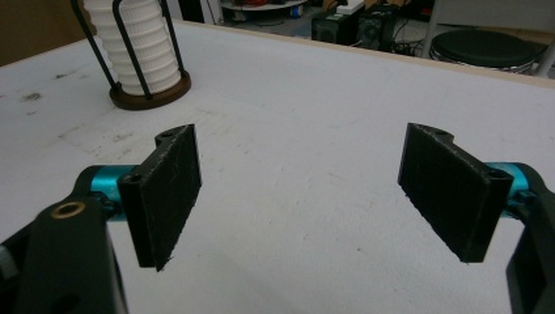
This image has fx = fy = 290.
How far does the surface at 198,71 lie from the point of view of this shot? [cm]
Answer:
Approx. 43.5 cm
Quick check: how far is the surface at 436,97 from the surface at 198,71? [cm]
Answer:
Approx. 33.1 cm
How far away from the viewer does the surface at 395,219 sit? [cm]
Answer:
Approx. 21.1 cm
